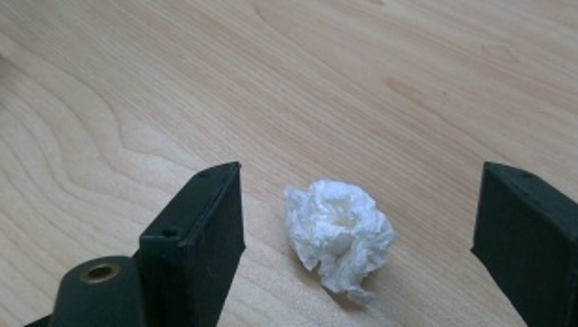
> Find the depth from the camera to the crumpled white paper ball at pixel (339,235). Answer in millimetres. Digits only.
133
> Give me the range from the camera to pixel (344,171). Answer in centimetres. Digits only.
17.8
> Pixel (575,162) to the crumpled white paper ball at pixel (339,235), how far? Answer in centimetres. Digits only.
12.6
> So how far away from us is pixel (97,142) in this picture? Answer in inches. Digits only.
7.5
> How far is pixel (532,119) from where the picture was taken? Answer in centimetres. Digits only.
18.9
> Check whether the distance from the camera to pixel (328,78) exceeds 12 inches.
no
